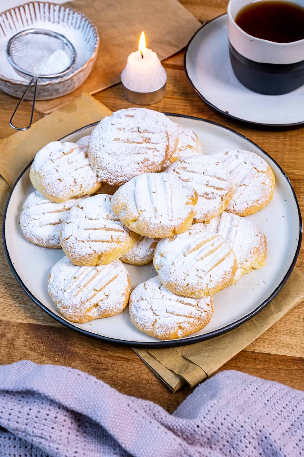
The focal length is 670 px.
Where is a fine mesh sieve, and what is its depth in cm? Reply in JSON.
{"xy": [39, 60], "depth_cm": 70.4}
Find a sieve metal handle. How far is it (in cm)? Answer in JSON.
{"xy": [20, 103], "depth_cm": 69.2}
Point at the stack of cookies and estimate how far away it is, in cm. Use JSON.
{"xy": [146, 221], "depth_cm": 52.0}
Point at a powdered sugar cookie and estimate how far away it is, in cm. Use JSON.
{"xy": [155, 205], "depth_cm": 52.1}
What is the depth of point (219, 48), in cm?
70.5
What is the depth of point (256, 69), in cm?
63.2
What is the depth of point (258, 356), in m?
0.54
